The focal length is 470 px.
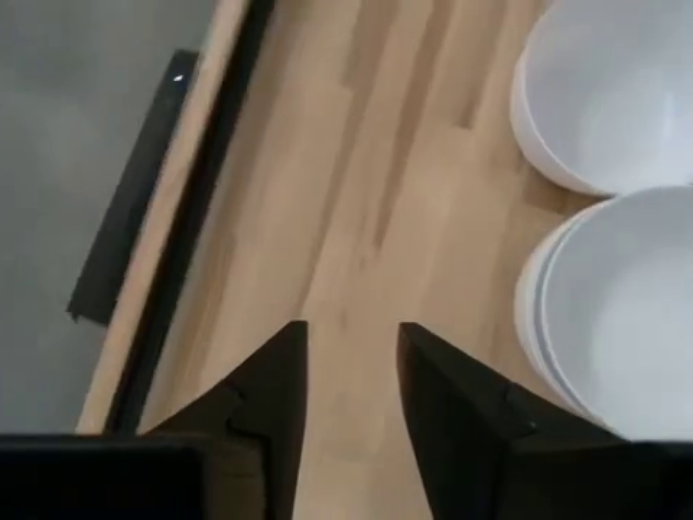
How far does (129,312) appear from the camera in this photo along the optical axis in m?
0.35

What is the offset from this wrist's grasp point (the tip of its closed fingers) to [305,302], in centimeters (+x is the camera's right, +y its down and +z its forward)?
(-3.6, 1.4, 25.9)

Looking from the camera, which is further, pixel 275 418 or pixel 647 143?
pixel 647 143

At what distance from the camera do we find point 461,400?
0.237 feet

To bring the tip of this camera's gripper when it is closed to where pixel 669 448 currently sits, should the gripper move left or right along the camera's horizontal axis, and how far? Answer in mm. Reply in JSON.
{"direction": "right", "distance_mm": 22}

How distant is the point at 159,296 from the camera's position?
14.08 inches

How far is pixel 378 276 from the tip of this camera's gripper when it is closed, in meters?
0.27

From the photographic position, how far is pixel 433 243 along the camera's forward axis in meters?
0.38

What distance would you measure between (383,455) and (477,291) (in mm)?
148

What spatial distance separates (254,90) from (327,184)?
0.322ft

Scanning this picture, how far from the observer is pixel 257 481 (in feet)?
0.17

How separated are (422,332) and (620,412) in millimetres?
288

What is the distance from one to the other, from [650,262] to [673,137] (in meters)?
0.13

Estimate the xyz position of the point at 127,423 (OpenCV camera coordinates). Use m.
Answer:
(-0.169, 0.126, 0.348)

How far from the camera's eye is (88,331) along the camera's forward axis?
1233mm

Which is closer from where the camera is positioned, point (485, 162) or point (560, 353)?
point (560, 353)

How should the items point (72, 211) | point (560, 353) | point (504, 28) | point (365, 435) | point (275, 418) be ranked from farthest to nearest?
point (72, 211)
point (504, 28)
point (365, 435)
point (560, 353)
point (275, 418)

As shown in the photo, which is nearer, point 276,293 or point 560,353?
point 560,353

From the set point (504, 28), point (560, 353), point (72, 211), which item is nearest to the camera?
point (560, 353)

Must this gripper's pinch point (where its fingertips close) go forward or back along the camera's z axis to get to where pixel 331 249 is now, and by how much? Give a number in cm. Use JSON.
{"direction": "forward", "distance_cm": 26.4}

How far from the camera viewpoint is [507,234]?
0.38 m

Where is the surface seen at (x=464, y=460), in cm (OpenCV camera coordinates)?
(1.8, 3.1, 7.2)

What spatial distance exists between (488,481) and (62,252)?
142.8cm

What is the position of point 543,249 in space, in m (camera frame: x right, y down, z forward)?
(0.139, -0.008, 0.340)

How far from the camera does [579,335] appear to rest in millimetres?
331

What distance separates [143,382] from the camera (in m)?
0.35

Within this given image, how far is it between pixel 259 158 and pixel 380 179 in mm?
100
